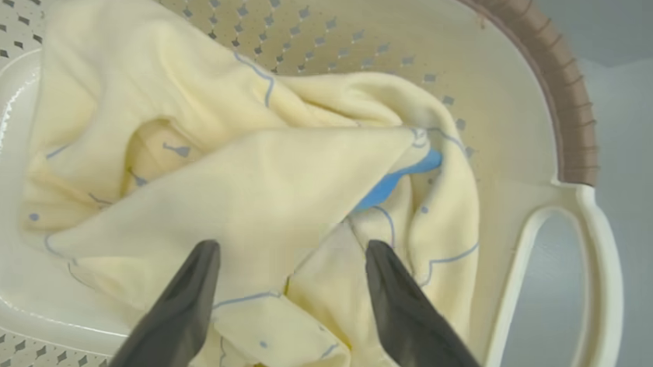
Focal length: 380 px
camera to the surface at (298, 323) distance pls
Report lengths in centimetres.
12.4 centimetres
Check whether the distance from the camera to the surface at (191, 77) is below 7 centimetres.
no
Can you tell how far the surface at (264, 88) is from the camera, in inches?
5.0 inches
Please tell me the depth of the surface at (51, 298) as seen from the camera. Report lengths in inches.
7.8 inches
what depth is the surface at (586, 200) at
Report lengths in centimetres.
13.9 centimetres
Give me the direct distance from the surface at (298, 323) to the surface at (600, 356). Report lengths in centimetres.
9.5 centimetres
